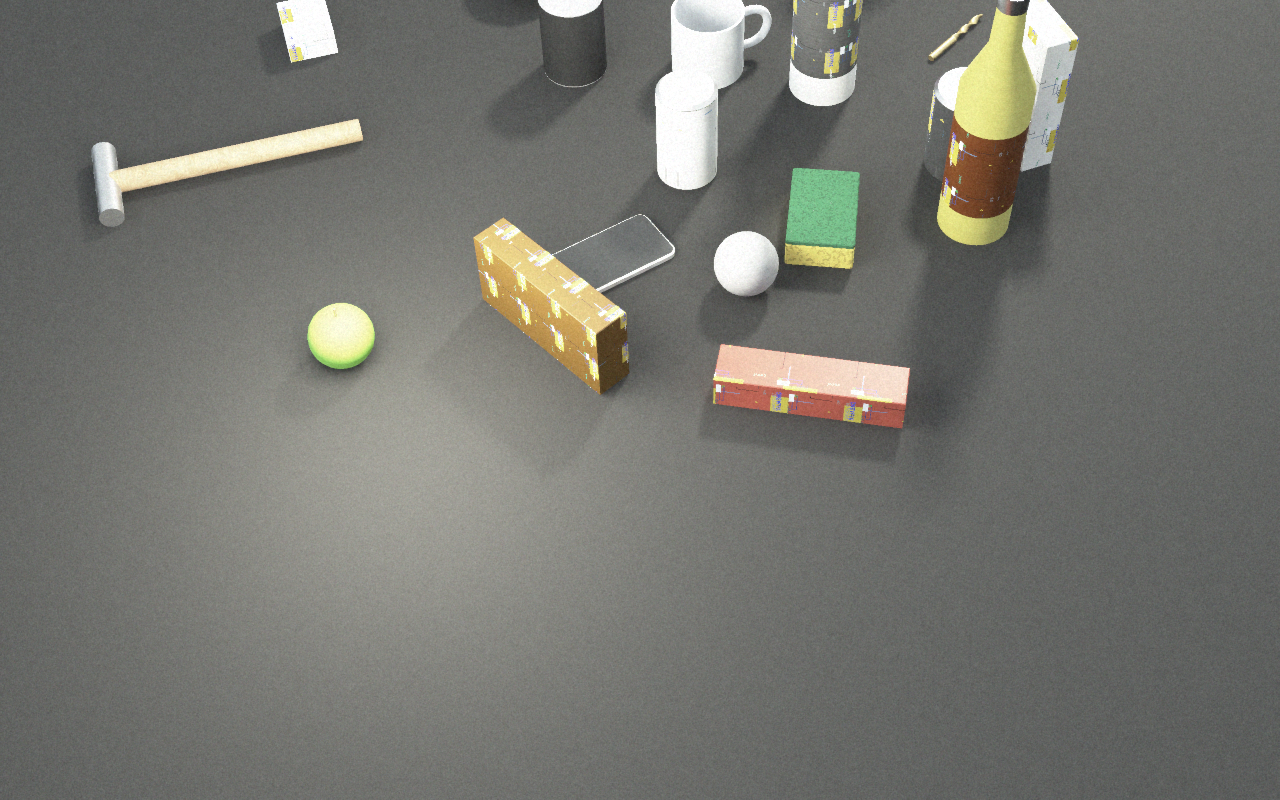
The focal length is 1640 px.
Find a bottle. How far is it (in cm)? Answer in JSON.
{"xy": [988, 133], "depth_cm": 161.2}
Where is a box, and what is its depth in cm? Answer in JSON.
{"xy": [811, 386], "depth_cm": 157.3}
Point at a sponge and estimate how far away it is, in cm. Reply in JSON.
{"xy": [822, 218], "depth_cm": 171.5}
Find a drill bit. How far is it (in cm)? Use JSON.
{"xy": [953, 38], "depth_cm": 193.2}
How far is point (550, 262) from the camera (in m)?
1.609
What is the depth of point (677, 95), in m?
1.713
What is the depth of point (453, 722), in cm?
140.4
